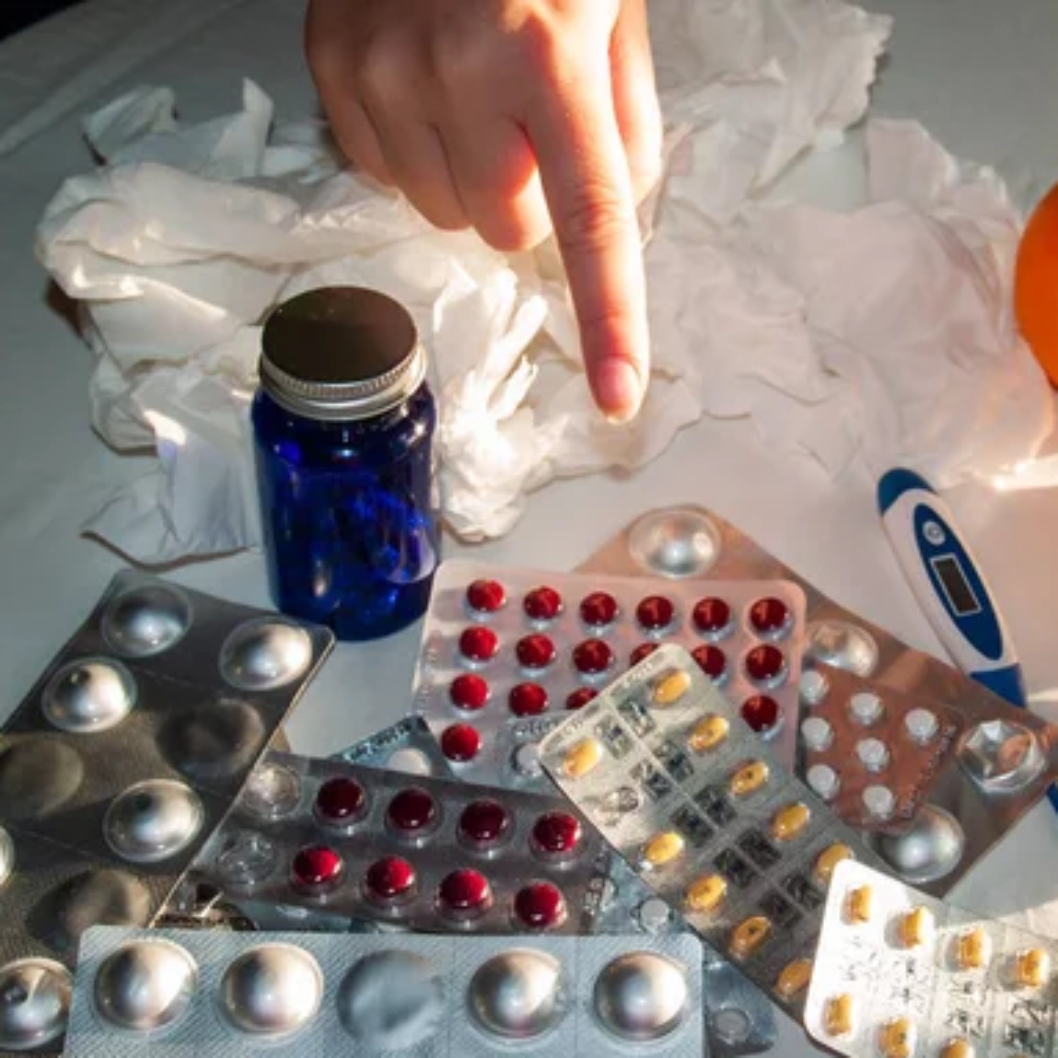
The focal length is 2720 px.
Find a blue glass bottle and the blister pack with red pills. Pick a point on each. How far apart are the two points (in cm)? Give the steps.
Blue glass bottle: pixel (346, 462), depth ≈ 61.2 cm
Blister pack with red pills: pixel (401, 852), depth ≈ 59.6 cm
Gap across the image ≈ 8.7 cm
Depth gap = 61.2 - 59.6 = 1.6 cm
Total distance = sqrt(gap across the image^2 + depth gap^2) = sqrt(8.7^2 + 1.6^2) = 8.8 cm
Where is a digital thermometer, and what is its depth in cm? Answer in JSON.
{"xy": [954, 595], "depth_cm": 65.9}
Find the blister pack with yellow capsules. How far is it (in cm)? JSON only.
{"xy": [1034, 1017], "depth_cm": 58.3}
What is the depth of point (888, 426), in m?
0.70
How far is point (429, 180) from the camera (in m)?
0.66
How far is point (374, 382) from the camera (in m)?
0.59
